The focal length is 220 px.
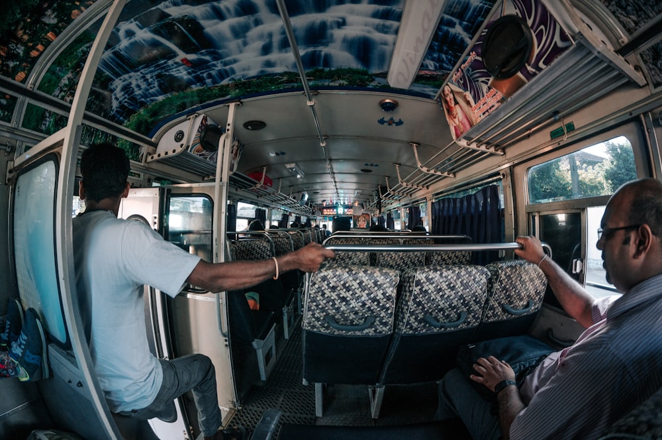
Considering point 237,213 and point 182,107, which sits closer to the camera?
point 182,107

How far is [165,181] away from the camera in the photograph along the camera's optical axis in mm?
4215

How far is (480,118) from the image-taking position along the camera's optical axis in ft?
8.96

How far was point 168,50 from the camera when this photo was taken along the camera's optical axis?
2408mm

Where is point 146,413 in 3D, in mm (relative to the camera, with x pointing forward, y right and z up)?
(1498, -1249, -1307)

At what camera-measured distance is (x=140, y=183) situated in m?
3.68

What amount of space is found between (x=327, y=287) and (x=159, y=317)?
2541mm

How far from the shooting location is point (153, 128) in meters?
3.69

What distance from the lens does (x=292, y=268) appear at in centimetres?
150

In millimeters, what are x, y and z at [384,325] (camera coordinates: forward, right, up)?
(1821, 444, -870)

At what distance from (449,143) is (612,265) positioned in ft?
11.5

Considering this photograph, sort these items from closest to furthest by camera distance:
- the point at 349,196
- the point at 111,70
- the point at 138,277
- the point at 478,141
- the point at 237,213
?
the point at 138,277 → the point at 111,70 → the point at 478,141 → the point at 237,213 → the point at 349,196

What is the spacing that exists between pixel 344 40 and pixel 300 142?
2.71 m

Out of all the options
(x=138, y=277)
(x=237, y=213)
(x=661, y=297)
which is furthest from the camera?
(x=237, y=213)

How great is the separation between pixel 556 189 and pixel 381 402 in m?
3.34

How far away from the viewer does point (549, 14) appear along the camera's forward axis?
1572 mm

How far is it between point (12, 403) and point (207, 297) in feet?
4.60

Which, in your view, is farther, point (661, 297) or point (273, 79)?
point (273, 79)

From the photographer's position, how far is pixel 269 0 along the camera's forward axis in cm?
201

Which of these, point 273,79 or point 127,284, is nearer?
point 127,284

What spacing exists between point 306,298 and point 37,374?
5.47 feet

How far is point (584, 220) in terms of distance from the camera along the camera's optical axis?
2379 millimetres

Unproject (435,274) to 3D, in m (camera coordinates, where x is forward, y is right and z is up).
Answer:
(1.73, 0.82, -0.42)
